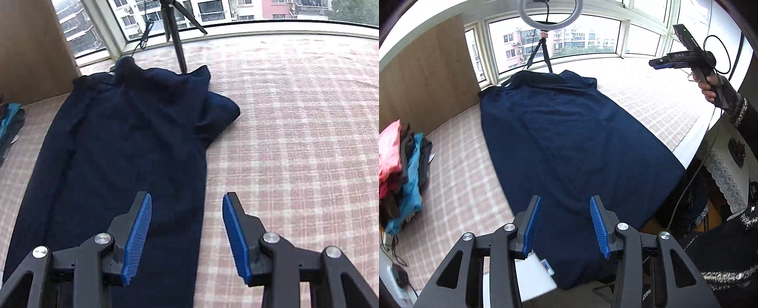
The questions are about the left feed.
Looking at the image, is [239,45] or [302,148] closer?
[302,148]

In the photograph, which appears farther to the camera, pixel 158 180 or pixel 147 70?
pixel 147 70

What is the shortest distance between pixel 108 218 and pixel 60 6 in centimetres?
61.3

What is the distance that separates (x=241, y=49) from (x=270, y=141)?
0.895ft

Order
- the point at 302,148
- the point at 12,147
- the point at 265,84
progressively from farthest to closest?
the point at 12,147 > the point at 265,84 > the point at 302,148

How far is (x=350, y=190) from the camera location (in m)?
0.238

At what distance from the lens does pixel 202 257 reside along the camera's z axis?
9.74 inches

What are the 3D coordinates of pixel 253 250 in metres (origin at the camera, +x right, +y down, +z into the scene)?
(0.024, 0.036, 0.073)

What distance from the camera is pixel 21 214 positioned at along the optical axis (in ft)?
1.102

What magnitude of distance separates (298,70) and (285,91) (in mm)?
77

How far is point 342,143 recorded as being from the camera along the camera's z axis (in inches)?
10.86

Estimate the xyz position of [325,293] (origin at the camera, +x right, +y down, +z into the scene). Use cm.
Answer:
(4.6, 4.7, 5.1)

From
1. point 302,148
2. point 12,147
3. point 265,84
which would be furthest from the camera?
point 12,147

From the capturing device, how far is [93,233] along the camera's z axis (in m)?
0.291

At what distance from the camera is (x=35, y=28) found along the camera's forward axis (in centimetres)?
39.4

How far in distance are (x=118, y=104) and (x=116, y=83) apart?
0.078 metres

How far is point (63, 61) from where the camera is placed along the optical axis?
0.471 metres

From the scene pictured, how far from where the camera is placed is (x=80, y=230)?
0.298m

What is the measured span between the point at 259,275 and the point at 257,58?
0.461m

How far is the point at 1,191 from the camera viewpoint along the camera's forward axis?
1.344 ft

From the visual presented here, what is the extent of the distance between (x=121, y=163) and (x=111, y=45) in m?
0.393

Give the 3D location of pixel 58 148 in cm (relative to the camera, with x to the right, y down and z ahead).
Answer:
(-27.8, -0.9, 39.9)

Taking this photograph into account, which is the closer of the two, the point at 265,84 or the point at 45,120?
the point at 265,84
